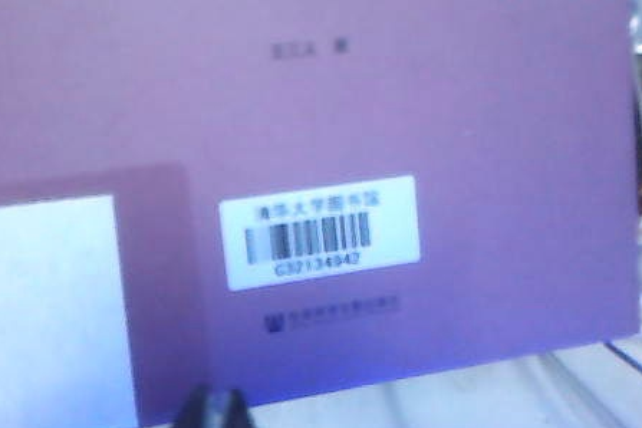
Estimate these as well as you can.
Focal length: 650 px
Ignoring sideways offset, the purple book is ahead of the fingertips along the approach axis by 5.2 centimetres.
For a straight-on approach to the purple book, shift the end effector 0.1 centimetres to the right and 2.8 centimetres up.
